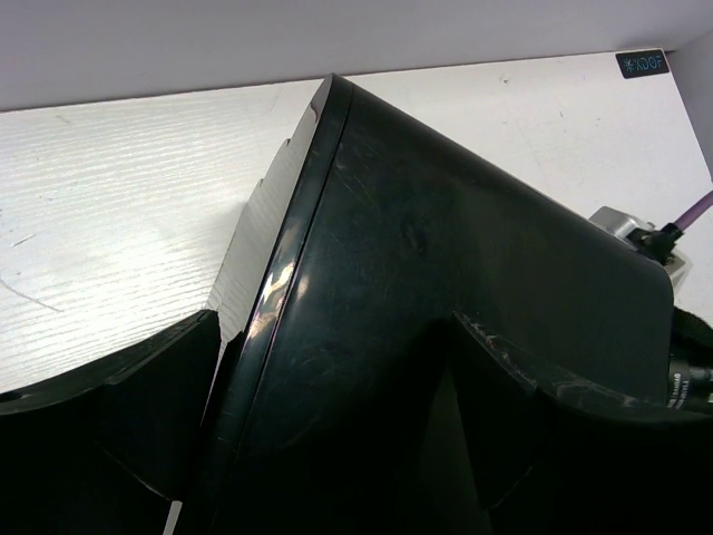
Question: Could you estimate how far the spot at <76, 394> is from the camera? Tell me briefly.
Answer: The spot at <76, 394> appears at a camera distance of 0.077m.

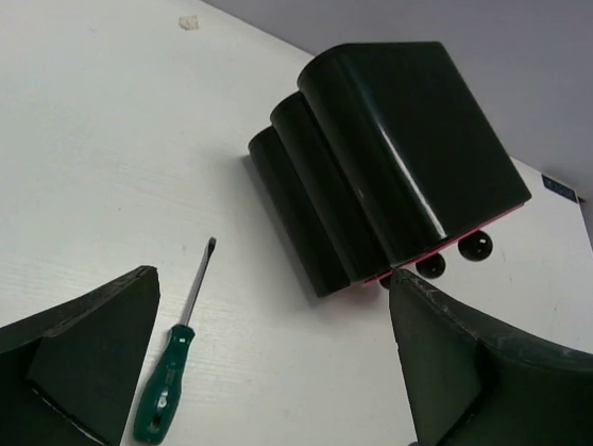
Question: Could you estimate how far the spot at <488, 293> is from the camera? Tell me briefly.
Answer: The spot at <488, 293> appears at a camera distance of 0.615m.

